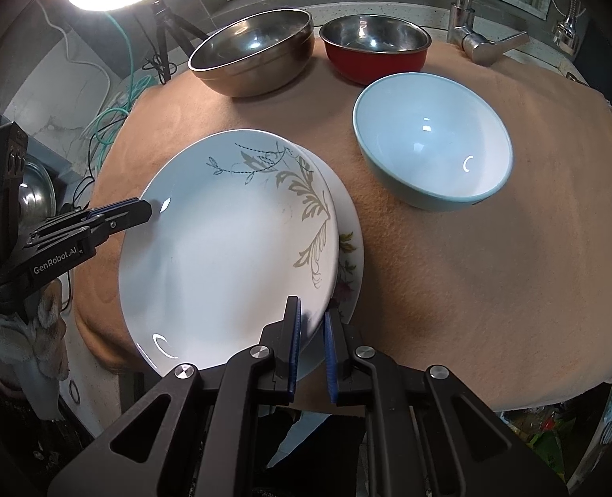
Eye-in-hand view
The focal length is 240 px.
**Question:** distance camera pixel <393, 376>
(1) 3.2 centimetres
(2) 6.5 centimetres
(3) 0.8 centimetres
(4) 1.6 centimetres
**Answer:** (2) 6.5 centimetres

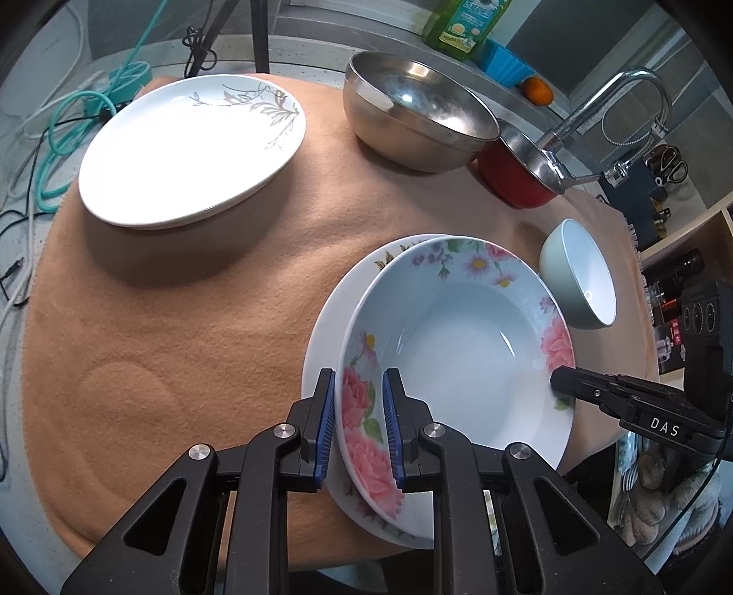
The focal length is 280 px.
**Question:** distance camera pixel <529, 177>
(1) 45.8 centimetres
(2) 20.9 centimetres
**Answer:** (2) 20.9 centimetres

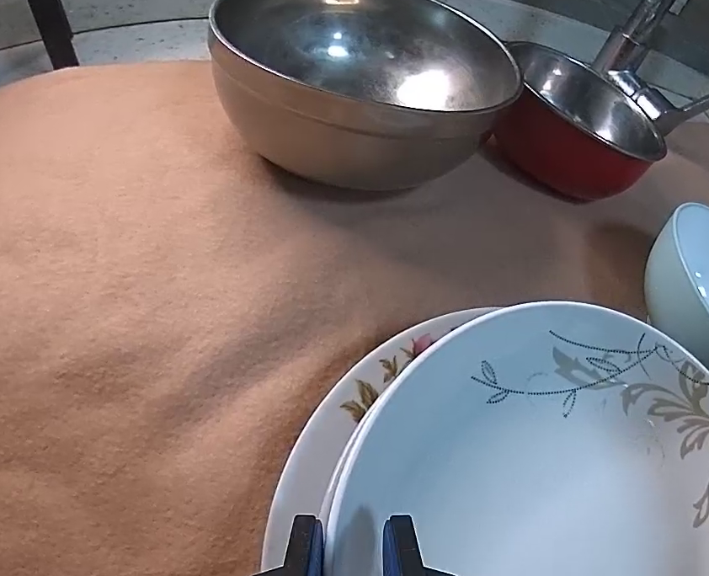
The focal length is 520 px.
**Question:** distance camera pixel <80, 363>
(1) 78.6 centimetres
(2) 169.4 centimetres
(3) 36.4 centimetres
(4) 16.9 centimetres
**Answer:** (4) 16.9 centimetres

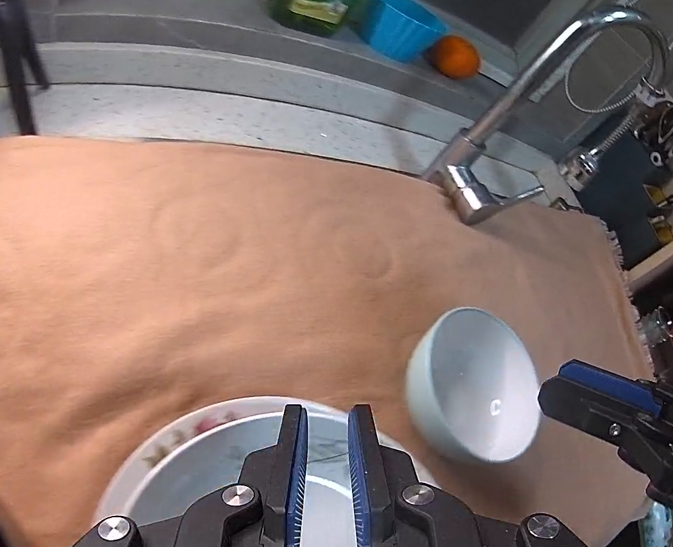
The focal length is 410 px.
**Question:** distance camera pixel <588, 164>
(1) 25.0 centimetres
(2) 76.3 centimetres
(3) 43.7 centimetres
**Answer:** (3) 43.7 centimetres

